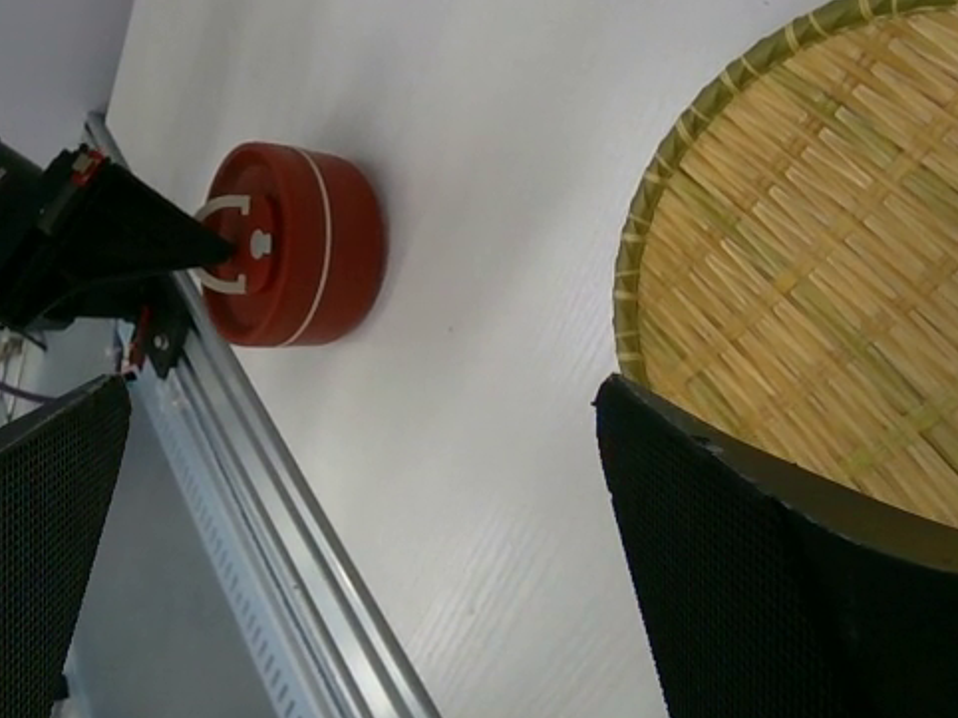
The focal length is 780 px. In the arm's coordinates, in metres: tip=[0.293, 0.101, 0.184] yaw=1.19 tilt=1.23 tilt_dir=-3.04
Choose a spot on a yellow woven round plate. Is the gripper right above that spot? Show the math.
Yellow woven round plate: pixel (815, 269)
Spot straight below the gripper: (763, 386)
Offset right in the image ≈ 0.018 m
Offset up in the image ≈ 0.036 m
Image right, in the arm's axes = (cos(yaw), sin(yaw)) = (cos(1.19), sin(1.19)) = (0.372, 0.928)
Image up, in the arm's axes = (-sin(yaw), cos(yaw)) = (-0.928, 0.372)
Move = offset right * image right + offset up * image up = 0.018 * (0.372, 0.928) + 0.036 * (-0.928, 0.372) = (-0.027, 0.030) m
New position = tip + move = (0.293, 0.101) + (-0.027, 0.030) = (0.266, 0.131) m
Distance to move = sqrt((-0.027)^2 + 0.030^2) = 0.040 m
Lined up (within 0.02 m)? 0.040 >= 0.02, so no
